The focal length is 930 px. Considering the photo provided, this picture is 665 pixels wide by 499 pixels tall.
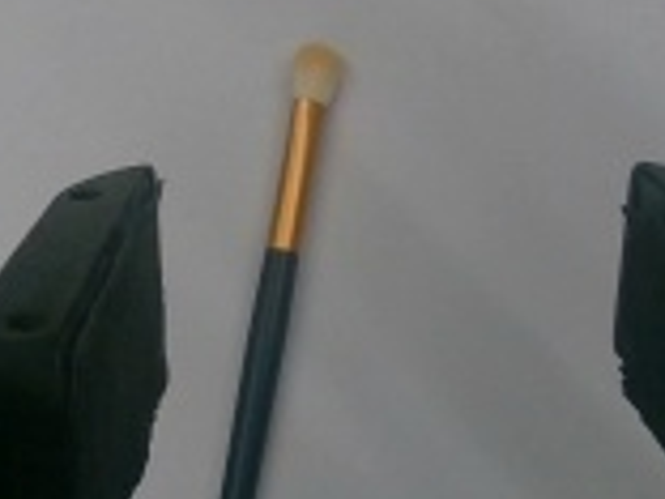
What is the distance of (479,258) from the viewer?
206 millimetres

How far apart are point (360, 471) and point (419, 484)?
1.3cm

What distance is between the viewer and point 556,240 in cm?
20.6

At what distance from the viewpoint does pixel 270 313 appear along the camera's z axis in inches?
7.79

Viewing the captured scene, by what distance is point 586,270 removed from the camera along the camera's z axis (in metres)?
0.20

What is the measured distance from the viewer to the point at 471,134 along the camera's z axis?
0.21m

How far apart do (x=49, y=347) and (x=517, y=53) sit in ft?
0.56

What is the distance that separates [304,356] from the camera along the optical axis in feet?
0.67

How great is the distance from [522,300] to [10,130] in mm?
122

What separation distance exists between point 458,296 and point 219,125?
2.61 inches

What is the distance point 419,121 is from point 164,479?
9.6 cm

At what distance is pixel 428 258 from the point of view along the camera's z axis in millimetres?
206

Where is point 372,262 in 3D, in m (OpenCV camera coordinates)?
(0.009, 0.002, 0.206)

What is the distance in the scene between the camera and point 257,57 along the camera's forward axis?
215 mm

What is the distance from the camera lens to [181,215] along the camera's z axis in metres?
0.21

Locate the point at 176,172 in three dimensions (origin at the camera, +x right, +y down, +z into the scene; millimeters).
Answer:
(-35, -18, 210)

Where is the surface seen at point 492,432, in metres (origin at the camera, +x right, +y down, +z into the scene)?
(0.033, 0.038, 0.199)

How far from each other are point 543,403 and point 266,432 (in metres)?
0.06
